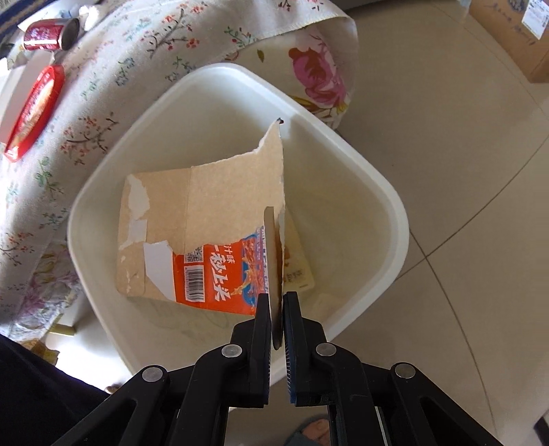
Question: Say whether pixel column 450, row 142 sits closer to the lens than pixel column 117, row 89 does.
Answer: No

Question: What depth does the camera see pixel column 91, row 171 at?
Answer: 0.170 metres

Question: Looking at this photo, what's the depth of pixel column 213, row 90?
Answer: 0.172 metres

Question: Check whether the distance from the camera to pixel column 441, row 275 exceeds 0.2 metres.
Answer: Yes

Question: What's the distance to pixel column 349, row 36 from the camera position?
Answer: 0.183 metres

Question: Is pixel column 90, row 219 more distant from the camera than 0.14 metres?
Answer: Yes

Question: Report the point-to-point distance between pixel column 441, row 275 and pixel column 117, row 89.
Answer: 0.482 metres

